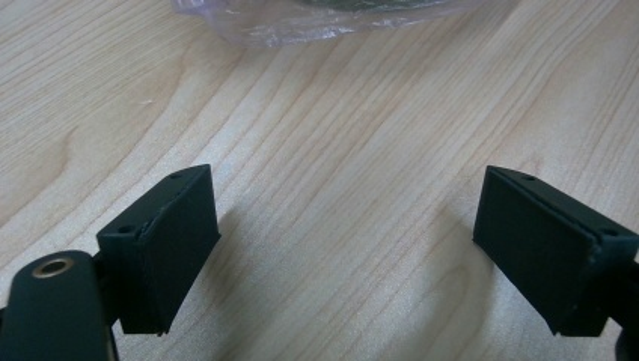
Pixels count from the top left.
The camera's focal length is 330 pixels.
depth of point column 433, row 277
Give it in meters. Around 0.097 m.
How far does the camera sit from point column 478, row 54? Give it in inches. Approximately 5.3 in.
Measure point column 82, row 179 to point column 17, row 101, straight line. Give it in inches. About 1.9 in.
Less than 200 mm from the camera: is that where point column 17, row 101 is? Yes
